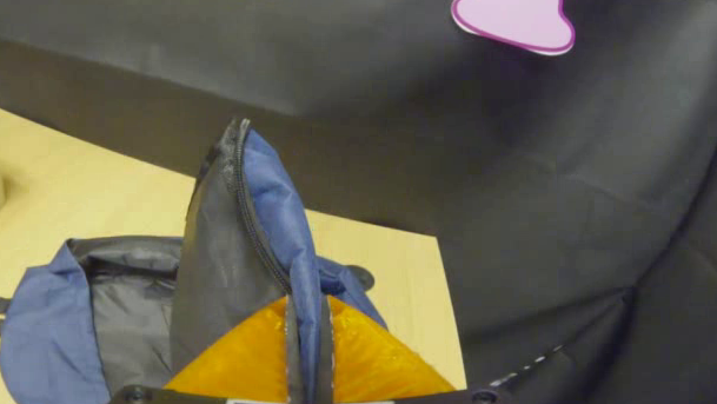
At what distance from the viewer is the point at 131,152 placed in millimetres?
603

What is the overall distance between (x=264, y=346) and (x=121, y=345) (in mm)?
288

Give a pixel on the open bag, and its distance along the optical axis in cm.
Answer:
(100, 316), 31.0 cm

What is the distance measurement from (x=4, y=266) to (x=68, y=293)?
13.8 centimetres

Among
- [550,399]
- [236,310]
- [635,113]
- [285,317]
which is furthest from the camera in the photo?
[550,399]

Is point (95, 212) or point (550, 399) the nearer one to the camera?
point (95, 212)

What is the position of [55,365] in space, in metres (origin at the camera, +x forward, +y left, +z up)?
(0.230, 0.254, -0.177)

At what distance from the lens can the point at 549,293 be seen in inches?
24.01

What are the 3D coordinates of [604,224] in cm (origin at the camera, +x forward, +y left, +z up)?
(52.4, -39.2, -5.1)

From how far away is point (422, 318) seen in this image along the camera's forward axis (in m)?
0.49

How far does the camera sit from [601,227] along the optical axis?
52.9 cm

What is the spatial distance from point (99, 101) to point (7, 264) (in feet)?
1.22

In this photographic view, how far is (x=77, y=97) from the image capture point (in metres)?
0.55

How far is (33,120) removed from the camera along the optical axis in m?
0.60

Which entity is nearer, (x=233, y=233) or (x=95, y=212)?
(x=233, y=233)

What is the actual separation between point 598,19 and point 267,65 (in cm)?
45.6

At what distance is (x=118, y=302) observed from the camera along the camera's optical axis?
1.102ft

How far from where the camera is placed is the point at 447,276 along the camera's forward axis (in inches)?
26.00
